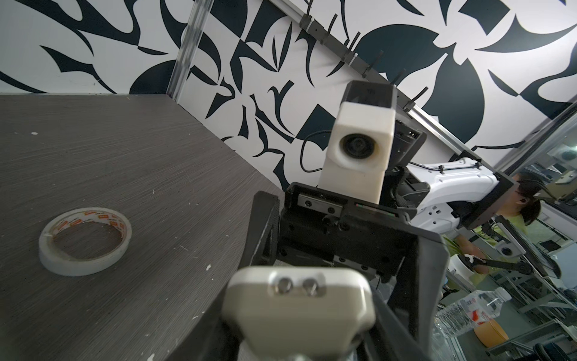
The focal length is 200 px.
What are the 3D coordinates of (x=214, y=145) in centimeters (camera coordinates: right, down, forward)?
(-27.4, -8.7, 68.1)

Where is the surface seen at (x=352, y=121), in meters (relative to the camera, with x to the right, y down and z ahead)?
(0.030, -0.025, 0.107)

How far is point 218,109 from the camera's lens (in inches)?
30.10

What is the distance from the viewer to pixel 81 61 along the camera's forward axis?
1.594ft

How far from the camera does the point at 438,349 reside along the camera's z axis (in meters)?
0.582

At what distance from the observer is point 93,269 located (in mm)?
275

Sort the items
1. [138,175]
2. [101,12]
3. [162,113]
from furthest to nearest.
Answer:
[162,113] > [101,12] > [138,175]

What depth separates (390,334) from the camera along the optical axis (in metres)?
0.067

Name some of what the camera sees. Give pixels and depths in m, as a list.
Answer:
- remote control (300, 300): 0.060 m

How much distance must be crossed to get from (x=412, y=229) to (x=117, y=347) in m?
0.357

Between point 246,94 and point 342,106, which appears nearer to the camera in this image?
point 342,106

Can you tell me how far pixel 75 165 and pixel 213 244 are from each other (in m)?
0.282

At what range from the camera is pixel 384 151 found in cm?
10.9

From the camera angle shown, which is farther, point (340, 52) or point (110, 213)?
point (340, 52)

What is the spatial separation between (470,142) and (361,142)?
67.7 centimetres

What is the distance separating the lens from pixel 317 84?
0.651 m

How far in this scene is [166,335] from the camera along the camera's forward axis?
0.914ft

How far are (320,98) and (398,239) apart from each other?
23.15 inches
